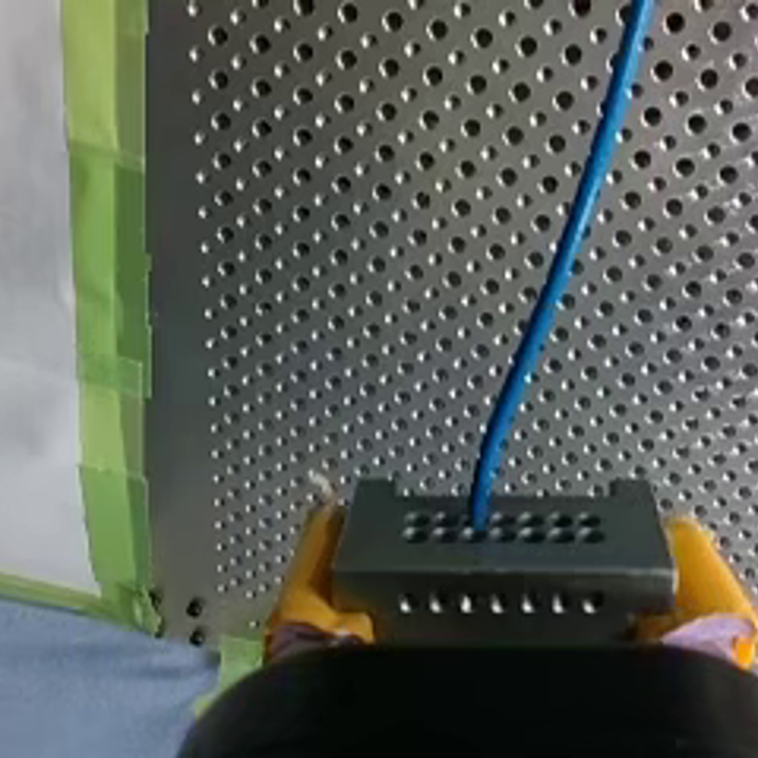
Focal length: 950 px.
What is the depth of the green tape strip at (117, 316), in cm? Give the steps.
Real size: about 4.2 cm
Edges: (78, 318), (148, 316)
Size in pixels = sqrt((148 - 78)^2 + (318 - 316)^2) = 70 px
Distance from the camera = focal length * real size / size in pixels = 950 * 4.2 / 70 = 57.0 cm
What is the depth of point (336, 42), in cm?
42.9
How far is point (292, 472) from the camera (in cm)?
58.4
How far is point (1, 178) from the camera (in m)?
0.500
